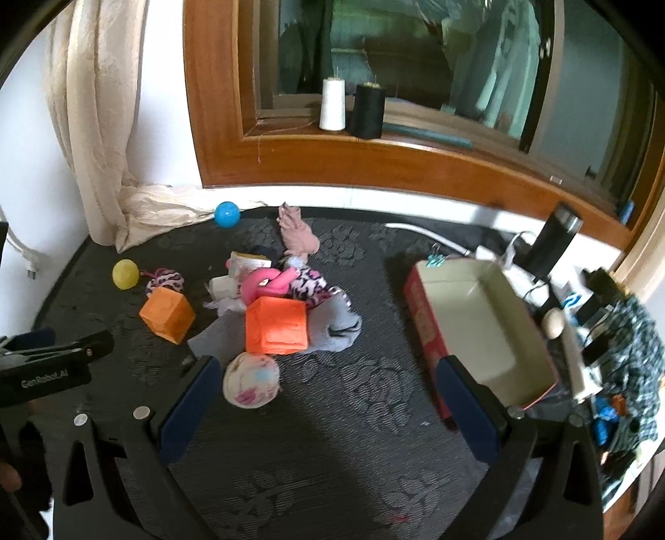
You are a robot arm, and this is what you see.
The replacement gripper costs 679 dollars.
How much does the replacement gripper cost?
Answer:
679 dollars
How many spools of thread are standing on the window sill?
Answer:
There are two spools on the window sill.
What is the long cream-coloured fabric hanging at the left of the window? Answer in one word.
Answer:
Curtain
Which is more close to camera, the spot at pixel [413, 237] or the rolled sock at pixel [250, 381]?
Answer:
The rolled sock at pixel [250, 381] is nearer the lens.
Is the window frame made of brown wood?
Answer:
Yes, the window has a brown wooden frame.
